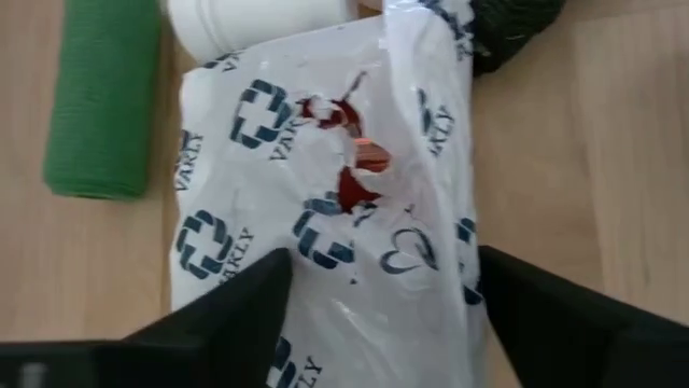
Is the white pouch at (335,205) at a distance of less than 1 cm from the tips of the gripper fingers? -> No.
